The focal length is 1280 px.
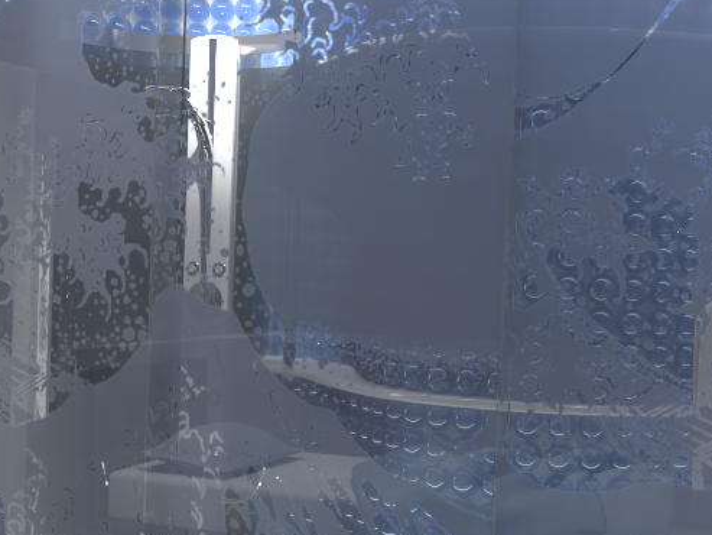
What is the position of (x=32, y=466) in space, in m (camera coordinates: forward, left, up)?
(3.96, 1.00, -0.62)

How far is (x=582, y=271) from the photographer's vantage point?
336 centimetres

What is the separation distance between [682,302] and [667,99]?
1.72 feet

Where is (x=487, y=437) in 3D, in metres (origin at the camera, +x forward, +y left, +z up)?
(3.46, -0.36, -0.46)

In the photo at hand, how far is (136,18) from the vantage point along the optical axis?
152 inches

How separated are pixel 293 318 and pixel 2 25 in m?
1.33

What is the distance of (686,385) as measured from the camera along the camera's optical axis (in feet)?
10.7

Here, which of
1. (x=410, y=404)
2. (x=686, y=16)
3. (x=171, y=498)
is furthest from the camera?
(x=171, y=498)

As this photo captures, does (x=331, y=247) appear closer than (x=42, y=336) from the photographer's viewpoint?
Yes

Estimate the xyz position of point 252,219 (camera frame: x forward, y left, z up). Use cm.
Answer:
(370, 30, 14)

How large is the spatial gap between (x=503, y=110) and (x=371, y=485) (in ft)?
3.59

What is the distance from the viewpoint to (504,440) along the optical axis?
11.2 feet

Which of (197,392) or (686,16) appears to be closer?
(686,16)

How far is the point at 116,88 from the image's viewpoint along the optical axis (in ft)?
12.7

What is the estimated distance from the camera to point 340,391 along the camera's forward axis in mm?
3604

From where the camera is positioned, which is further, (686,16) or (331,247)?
(331,247)

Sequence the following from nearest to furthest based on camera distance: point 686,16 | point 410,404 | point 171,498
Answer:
point 686,16, point 410,404, point 171,498

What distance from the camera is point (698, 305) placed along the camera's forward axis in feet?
10.7

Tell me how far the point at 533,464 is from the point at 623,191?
76 cm

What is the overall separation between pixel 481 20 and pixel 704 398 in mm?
1162

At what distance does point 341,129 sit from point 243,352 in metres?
0.70

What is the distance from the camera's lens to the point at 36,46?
396cm

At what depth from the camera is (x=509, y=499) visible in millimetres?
3415
